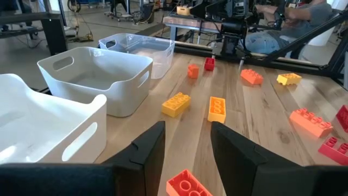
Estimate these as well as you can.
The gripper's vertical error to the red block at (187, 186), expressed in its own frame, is 11 cm down.
